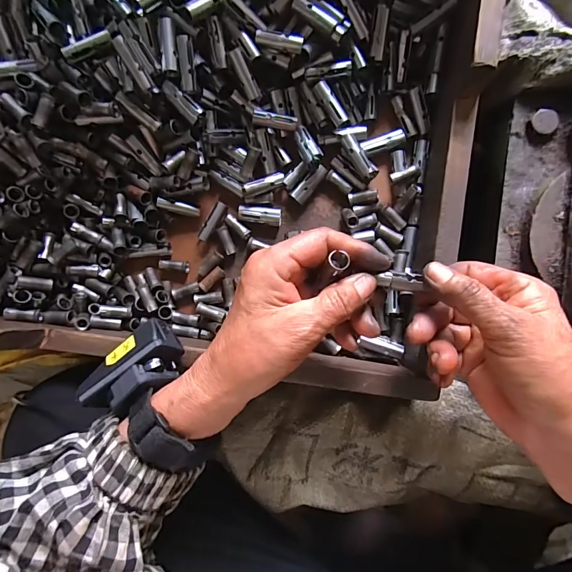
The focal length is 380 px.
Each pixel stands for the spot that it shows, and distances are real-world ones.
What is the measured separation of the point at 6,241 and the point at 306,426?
0.945 ft

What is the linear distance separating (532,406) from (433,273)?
0.089 meters

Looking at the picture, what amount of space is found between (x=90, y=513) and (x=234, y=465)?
13.6cm

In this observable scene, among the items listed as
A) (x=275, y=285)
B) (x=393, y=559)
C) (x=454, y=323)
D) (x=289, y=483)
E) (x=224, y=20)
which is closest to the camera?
(x=275, y=285)

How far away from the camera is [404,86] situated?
31.9 centimetres

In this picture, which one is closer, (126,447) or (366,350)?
(126,447)

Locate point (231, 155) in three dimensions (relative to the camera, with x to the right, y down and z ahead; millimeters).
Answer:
(-47, -113, 329)

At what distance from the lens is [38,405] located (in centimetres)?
31.3

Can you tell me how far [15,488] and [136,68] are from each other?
0.957 ft

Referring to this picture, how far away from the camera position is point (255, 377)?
21.5cm

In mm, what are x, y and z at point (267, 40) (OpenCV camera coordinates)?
(-14, -188, 292)

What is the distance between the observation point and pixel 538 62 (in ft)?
0.915

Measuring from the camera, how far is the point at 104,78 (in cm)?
29.0

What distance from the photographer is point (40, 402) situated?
0.315 metres

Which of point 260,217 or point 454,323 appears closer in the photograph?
point 454,323

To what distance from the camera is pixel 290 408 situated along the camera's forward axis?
0.336 m

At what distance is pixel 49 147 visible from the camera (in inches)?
11.58

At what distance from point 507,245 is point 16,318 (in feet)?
1.281

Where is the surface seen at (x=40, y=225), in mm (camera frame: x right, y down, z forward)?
(-206, -51, 320)

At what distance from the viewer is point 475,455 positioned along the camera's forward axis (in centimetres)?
31.0

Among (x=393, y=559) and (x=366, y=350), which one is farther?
(x=393, y=559)

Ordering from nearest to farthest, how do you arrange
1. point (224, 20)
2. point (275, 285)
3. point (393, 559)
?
point (275, 285), point (224, 20), point (393, 559)

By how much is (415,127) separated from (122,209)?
0.257m
